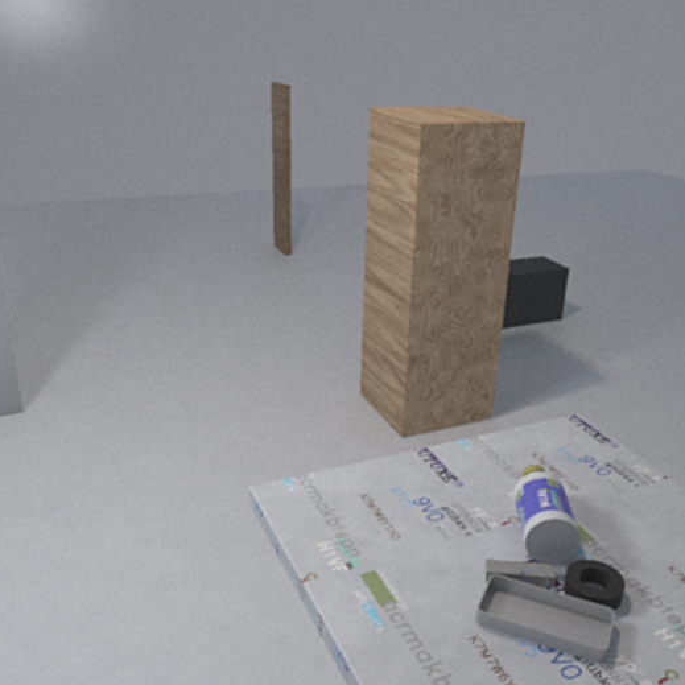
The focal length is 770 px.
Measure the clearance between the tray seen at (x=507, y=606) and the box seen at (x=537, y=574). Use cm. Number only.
0.7
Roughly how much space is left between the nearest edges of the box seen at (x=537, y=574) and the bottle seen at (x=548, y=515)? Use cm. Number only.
1.5
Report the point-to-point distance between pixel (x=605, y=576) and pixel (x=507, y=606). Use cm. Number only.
11.3
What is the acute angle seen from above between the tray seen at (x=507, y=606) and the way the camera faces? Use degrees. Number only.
65
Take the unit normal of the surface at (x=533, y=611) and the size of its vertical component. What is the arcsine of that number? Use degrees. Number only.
90
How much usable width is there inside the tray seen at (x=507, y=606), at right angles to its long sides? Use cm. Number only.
5.7
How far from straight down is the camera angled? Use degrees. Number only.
66
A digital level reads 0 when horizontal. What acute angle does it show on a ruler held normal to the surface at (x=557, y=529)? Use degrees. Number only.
0
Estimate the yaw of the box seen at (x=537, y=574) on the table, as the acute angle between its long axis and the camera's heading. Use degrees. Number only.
83
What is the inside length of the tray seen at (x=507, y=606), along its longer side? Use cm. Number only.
12.4
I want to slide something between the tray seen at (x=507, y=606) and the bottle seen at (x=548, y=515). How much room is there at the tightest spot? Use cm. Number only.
5.1
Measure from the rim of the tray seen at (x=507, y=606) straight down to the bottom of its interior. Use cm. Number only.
1.5
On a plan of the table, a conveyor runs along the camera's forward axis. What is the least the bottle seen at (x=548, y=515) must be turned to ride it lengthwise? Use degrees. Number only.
3
